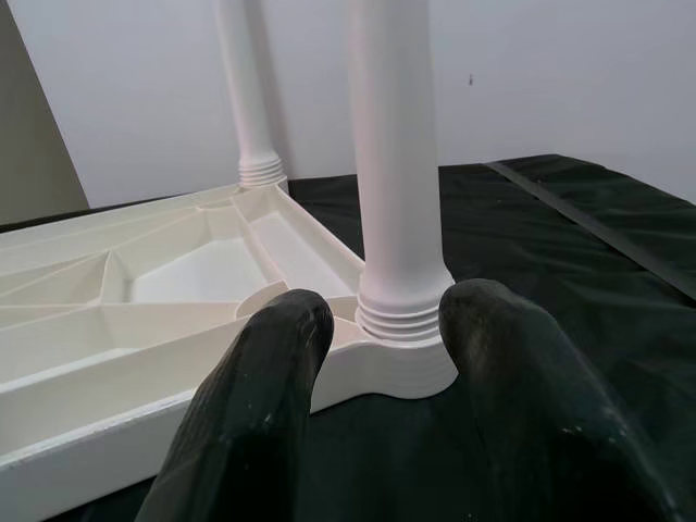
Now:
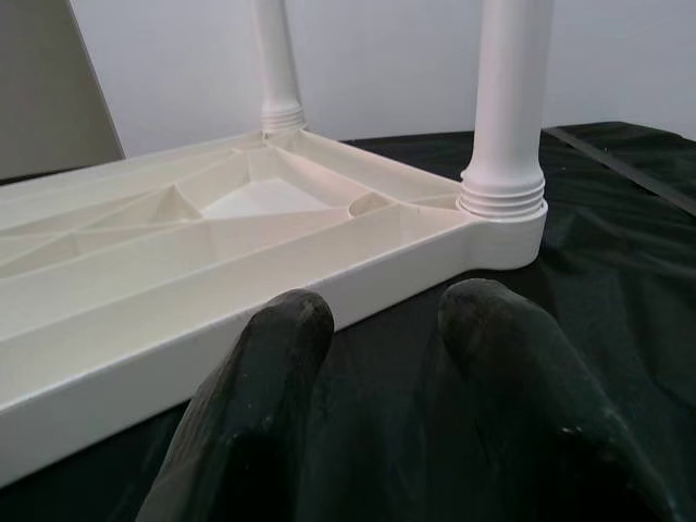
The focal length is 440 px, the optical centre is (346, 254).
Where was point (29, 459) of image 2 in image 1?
out of view
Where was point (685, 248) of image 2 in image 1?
[605, 269]
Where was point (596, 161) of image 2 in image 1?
[532, 192]
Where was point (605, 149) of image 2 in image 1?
[541, 181]
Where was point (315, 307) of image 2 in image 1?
on the gripper
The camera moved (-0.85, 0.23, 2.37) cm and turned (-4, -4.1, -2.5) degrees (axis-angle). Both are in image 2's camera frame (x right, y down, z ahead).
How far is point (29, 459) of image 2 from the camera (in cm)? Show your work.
Match in image 1: out of view, so can't triangulate
Estimated depth ≈ 17.2 cm
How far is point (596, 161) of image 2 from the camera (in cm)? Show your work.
Match in image 1: (532, 192)
Lens distortion: small
With the camera's turn undone = (532, 192) rotated by (4, 4.1, 2.5) degrees = (576, 167)
Disparity in x = 576 - 596 = -20 px
Pixels from centre = 576 - 346 = 230 px
Depth = (focal length · move right - pixels from centre · move ahead) / disparity = (440 · (-0.85) - 230 · 2.37) / (-20) = (-374 - 545.1) / (-20) = -919.1 / (-20) = 46.0 cm
